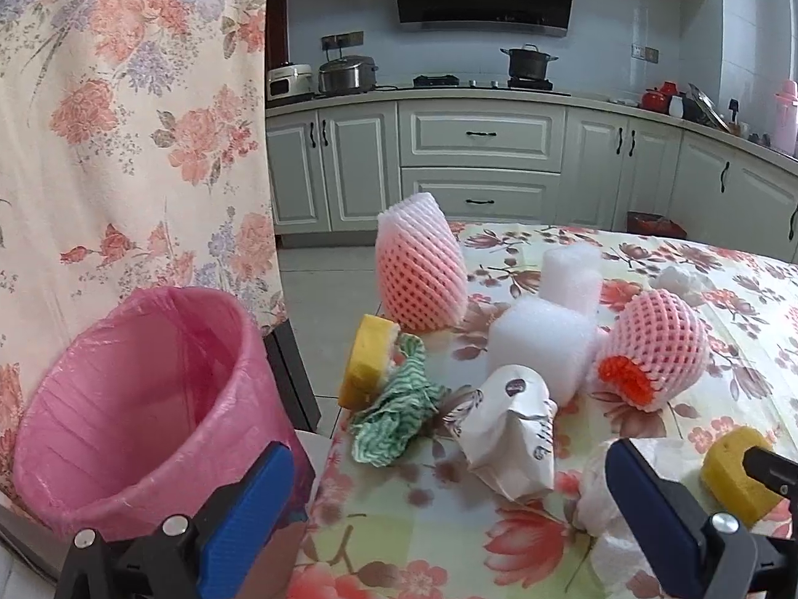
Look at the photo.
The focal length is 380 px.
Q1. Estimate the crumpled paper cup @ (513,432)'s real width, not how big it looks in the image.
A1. 0.060 metres

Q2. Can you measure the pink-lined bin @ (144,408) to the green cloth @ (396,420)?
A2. 0.294 metres

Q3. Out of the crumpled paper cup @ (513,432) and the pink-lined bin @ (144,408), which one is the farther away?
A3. the pink-lined bin

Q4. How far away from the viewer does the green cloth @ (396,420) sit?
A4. 0.241 metres

